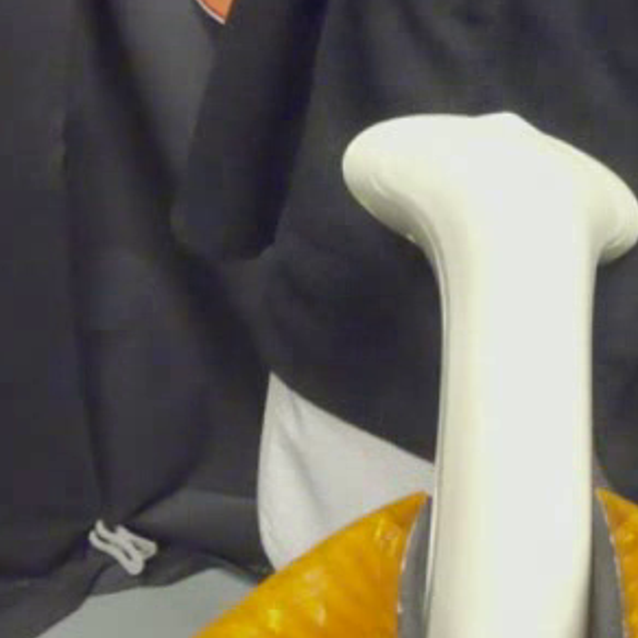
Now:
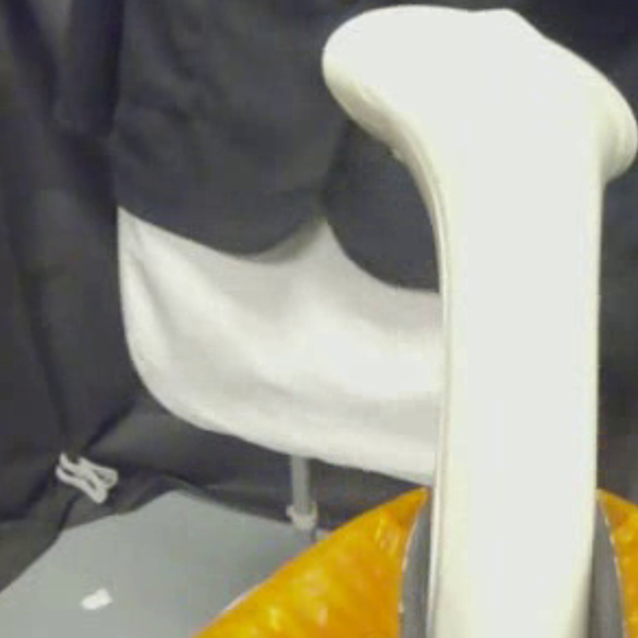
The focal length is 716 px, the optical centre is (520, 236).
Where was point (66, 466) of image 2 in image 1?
[101, 533]
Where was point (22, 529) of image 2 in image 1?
[44, 589]
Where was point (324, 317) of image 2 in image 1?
hidden
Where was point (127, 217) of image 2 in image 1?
[279, 387]
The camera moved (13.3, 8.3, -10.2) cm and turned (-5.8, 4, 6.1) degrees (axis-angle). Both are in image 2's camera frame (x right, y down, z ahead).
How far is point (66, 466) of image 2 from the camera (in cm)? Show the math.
Same point in image 1: (101, 533)
Lens distortion: too large to triangulate
Depth by eye ≈ 125.1 cm
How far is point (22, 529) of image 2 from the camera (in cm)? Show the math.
Same point in image 1: (44, 589)
Lens distortion: too large to triangulate
Depth by eye ≈ 108.2 cm
